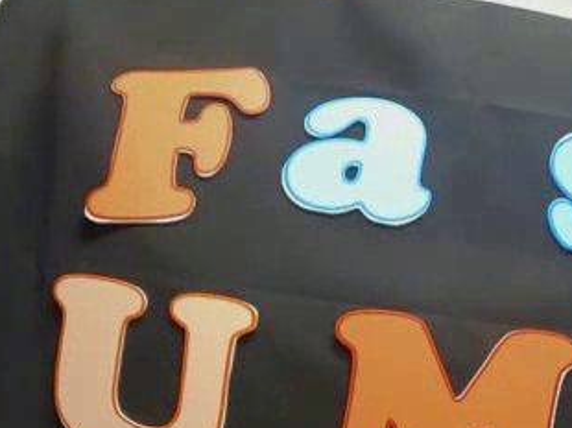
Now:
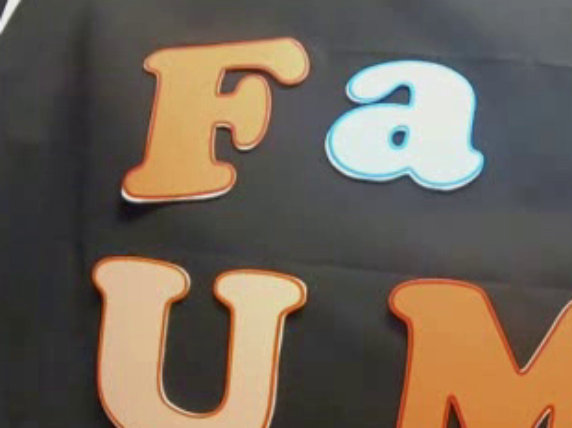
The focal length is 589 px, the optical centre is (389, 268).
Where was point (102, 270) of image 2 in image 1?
[62, 285]
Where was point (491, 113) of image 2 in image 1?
[441, 152]
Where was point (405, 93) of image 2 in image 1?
[360, 129]
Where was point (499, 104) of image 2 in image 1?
[449, 143]
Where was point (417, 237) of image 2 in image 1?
[365, 268]
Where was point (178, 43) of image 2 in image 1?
[146, 66]
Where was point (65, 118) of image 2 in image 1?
[33, 134]
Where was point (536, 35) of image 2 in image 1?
[489, 77]
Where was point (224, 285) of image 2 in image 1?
[179, 306]
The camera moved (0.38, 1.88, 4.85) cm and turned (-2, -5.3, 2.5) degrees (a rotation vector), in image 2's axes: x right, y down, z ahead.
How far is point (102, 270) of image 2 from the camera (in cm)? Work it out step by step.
Match in image 1: (62, 285)
Lens distortion: too large to triangulate
Depth ≈ 77.9 cm
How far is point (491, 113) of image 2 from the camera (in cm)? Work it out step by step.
Match in image 1: (441, 152)
Lens distortion: too large to triangulate
Depth ≈ 84.1 cm
